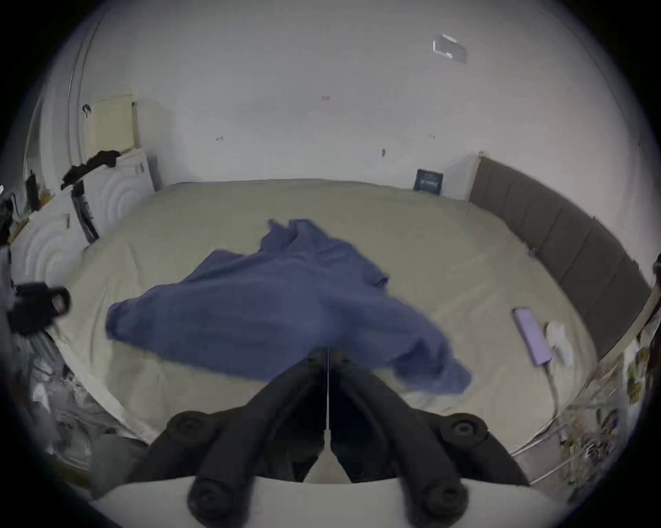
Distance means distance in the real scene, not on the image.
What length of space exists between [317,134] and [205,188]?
68.2 cm

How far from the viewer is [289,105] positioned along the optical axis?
2.626ft

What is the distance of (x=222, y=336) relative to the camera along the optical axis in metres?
0.252

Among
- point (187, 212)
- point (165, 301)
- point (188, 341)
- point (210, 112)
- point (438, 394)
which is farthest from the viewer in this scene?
point (210, 112)

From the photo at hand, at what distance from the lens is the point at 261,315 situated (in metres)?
0.280

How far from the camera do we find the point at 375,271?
0.410 metres

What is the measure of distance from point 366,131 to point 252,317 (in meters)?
1.045

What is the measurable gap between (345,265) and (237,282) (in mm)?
222

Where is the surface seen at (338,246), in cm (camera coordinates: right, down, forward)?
(1.9, -4.2, 46.0)

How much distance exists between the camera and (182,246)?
448 mm

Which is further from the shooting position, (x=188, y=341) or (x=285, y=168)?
(x=285, y=168)

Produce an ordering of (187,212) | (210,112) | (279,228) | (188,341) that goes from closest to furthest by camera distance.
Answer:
(188,341)
(279,228)
(187,212)
(210,112)

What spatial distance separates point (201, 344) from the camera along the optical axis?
0.245m

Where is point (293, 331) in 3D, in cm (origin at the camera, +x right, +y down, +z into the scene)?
(-5.3, 9.5, 26.3)

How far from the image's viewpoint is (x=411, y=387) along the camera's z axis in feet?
0.759

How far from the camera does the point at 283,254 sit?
417 mm

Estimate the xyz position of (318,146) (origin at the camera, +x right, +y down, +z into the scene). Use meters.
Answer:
(-0.066, -0.645, 0.945)

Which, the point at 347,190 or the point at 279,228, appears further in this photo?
the point at 347,190

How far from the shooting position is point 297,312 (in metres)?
0.296

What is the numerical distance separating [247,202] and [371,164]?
2.319 ft

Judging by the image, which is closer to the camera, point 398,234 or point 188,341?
point 188,341

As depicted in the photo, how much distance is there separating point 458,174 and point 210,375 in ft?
4.642

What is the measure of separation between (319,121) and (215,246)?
0.854 metres
